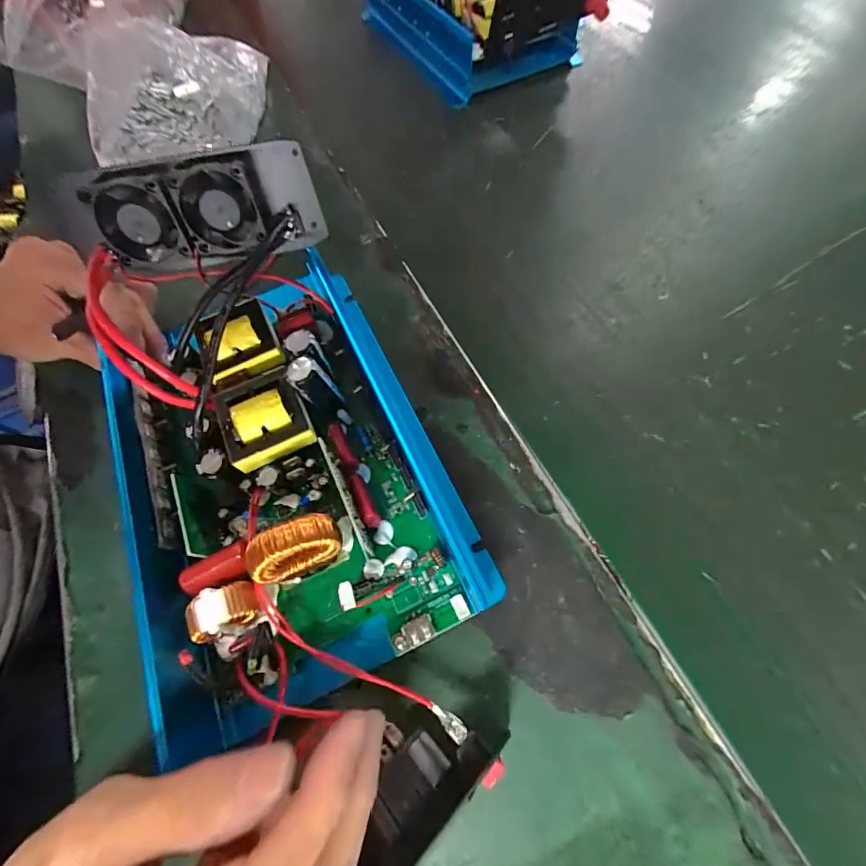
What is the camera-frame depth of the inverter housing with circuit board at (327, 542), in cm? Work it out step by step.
Edge pixels: (116, 367), (298, 708)
Actual span parallel to the image plane ≈ 21.5 cm
Span in pixels = √((298 - 116)² + (708 - 367)²) = 387 px
Focal length ≈ 400 px
Depth = focal length × actual span / span in pixels = 400 × 21.5 / 387 = 22.2 cm
